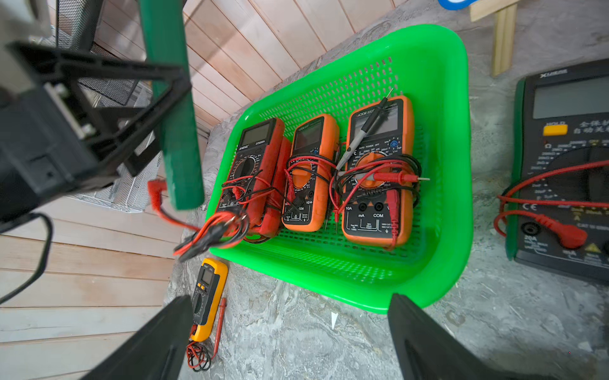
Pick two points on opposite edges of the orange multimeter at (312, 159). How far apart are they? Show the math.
Physical span ~ 17.7 cm
Endpoints: (298, 231), (321, 114)
Span in the image = sqrt((321 - 298)**2 + (231 - 114)**2) = 119 px
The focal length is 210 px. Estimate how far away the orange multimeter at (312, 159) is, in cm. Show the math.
Depth = focal length * physical span / span in the image = 210 * 17.7 / 119 = 31.2 cm
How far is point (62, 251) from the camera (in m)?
0.546
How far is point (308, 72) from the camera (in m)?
0.506
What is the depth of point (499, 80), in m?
0.242
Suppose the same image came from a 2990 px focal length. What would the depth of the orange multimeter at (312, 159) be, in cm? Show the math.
Depth = focal length * physical span / span in the image = 2990 * 17.7 / 119 = 444.7 cm
